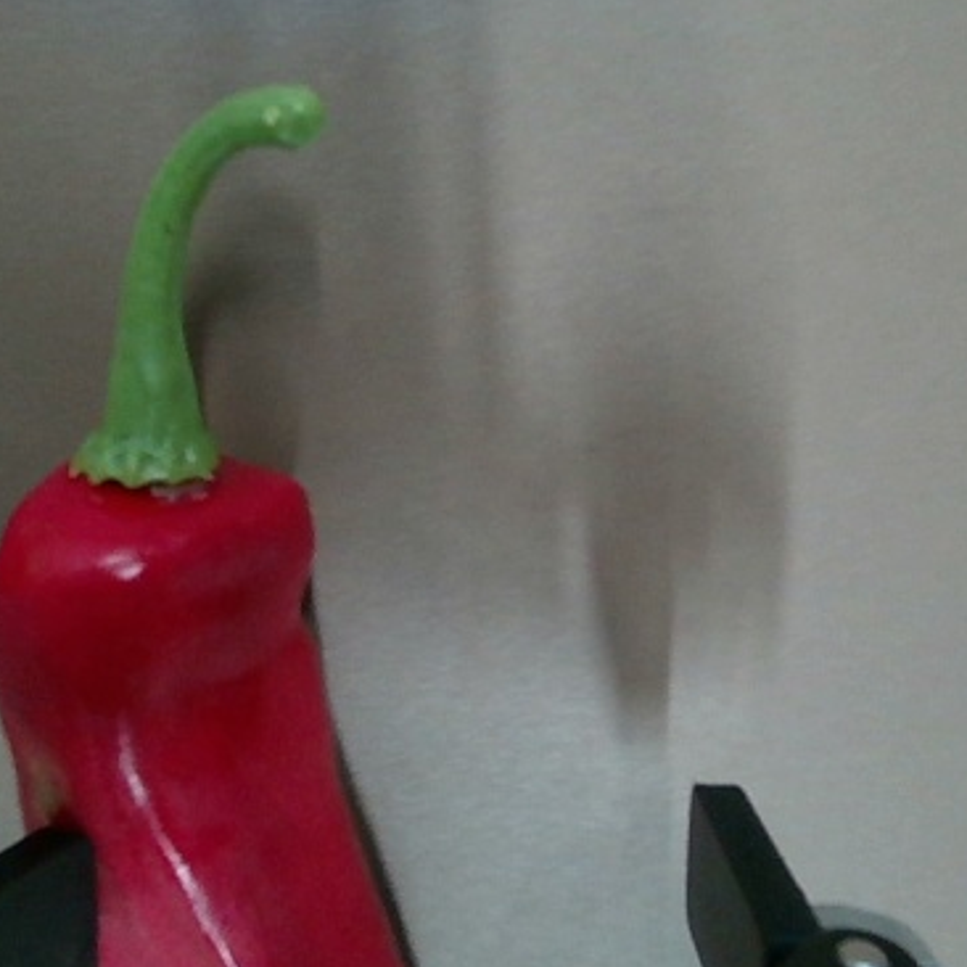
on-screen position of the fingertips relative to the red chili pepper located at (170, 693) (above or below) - Below.
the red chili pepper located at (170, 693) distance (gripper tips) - 56 mm.
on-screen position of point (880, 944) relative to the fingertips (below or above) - Below.
